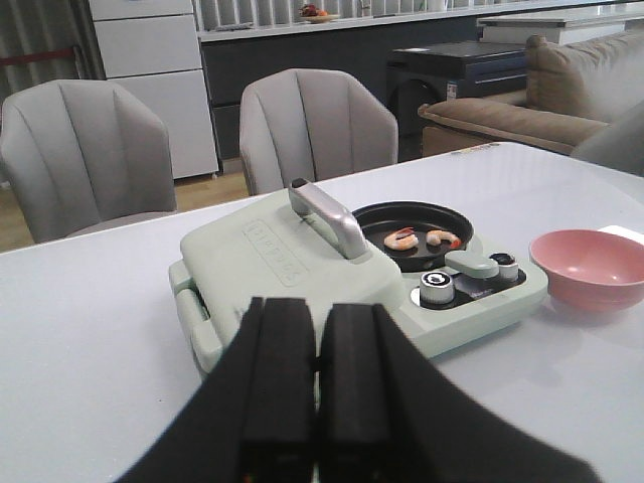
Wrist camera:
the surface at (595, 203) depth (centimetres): 83.1
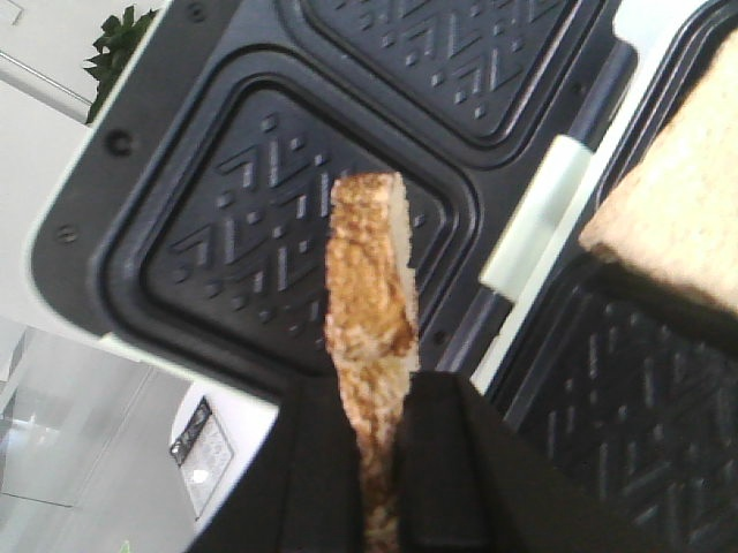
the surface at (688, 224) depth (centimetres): 19.7
